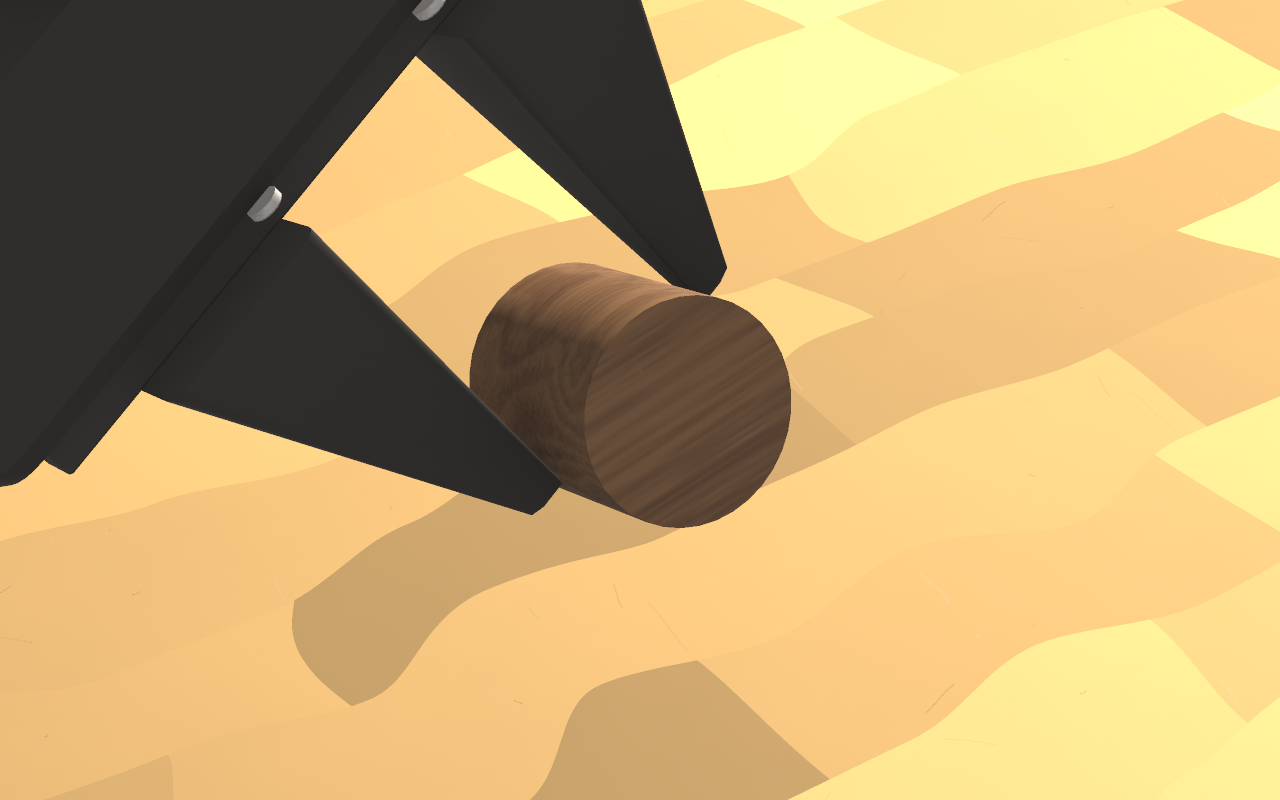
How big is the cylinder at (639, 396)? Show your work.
Real size: about 4.7 cm
Edges: (474, 347), (784, 440)
Size in the image = sqrt((784 - 474)^2 + (440 - 347)^2) = 324 px
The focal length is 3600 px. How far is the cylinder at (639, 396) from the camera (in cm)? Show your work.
Distance from the camera = focal length * real size / size in the image = 3600 * 4.7 / 324 = 52.2 cm
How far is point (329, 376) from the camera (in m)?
0.464
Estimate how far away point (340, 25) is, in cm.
45.6
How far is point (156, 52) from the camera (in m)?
0.446
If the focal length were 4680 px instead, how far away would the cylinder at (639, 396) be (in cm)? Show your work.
Distance from the camera = focal length * real size / size in the image = 4680 * 4.7 / 324 = 67.9 cm
